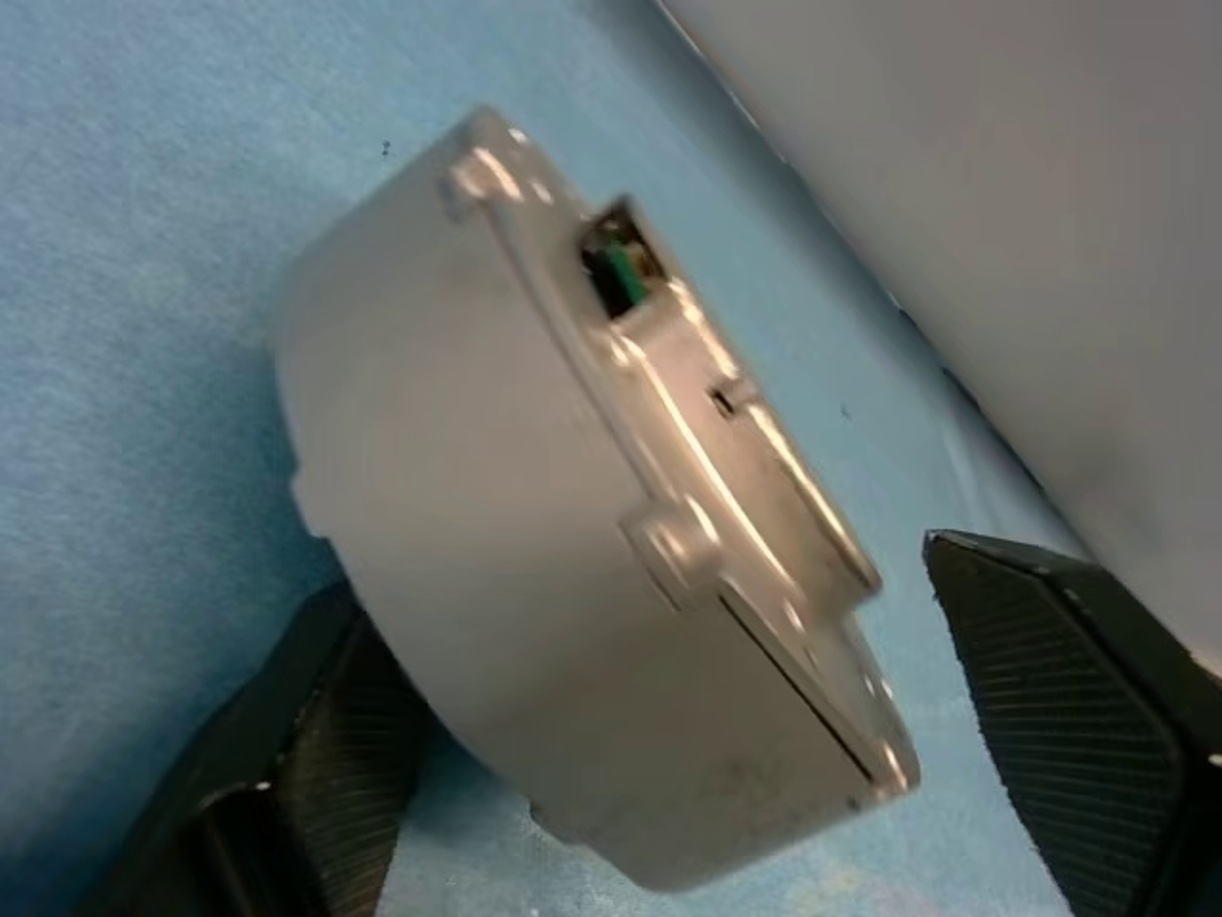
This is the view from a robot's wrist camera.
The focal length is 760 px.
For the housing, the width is 1.8in.
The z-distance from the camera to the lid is 3.1in.
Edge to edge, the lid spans 1.8in.
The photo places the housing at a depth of 2.7in.
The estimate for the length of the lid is 3.4in.
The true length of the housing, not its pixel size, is 3.4in.
